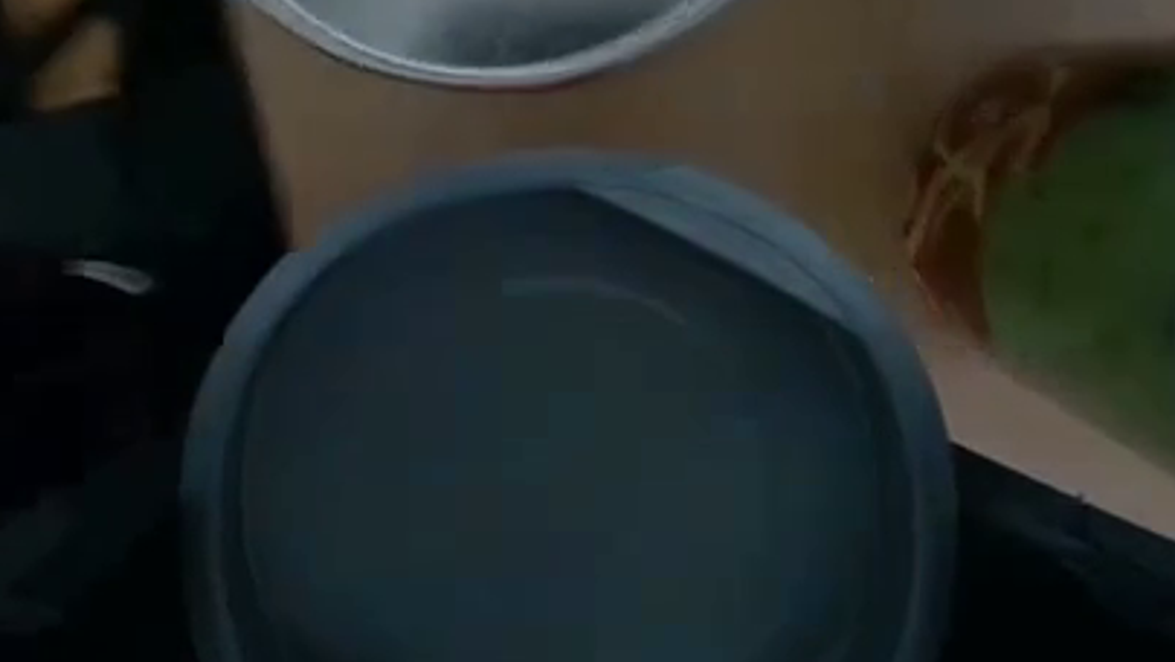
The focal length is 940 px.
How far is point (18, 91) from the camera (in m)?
0.234
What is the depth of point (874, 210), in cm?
18.2
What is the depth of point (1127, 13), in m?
0.169
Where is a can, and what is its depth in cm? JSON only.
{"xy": [564, 480], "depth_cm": 8.9}
